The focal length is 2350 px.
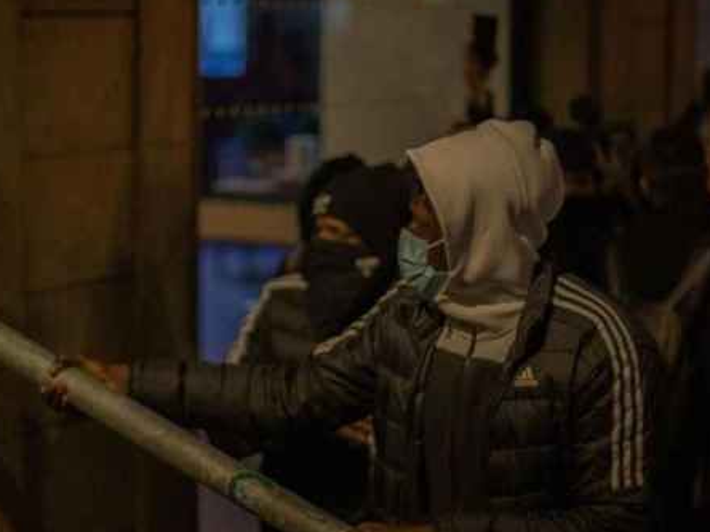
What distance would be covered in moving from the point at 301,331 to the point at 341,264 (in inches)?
9.5

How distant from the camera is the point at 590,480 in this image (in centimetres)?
459

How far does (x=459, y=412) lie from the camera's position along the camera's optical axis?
4.67 m

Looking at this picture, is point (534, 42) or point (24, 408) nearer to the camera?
point (24, 408)

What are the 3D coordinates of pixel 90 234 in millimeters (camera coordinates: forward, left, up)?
(6342, 714, 86)

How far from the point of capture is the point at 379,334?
4938 mm

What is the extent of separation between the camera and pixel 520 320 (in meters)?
4.65

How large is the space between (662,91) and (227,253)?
8.74 feet

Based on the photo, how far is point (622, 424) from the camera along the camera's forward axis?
180 inches

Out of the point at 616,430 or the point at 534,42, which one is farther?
the point at 534,42

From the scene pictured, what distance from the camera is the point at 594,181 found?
346 inches

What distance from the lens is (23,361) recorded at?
203 inches

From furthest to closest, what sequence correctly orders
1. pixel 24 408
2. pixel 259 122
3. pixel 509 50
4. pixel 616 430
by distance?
pixel 509 50, pixel 259 122, pixel 24 408, pixel 616 430

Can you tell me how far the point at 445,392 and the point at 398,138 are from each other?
17.3 feet

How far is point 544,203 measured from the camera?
468 cm

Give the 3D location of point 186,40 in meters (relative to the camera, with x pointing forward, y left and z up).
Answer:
(6.70, 0.48, 0.64)

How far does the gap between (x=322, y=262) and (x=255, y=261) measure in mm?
6388

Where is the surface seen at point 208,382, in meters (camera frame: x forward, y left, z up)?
(5.17, 0.32, -0.26)

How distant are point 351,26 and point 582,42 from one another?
317cm

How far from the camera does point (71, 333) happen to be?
6.29 m

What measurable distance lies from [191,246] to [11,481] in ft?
3.45

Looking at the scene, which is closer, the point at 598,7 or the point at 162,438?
the point at 162,438

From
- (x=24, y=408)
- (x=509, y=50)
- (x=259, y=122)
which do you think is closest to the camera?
(x=24, y=408)
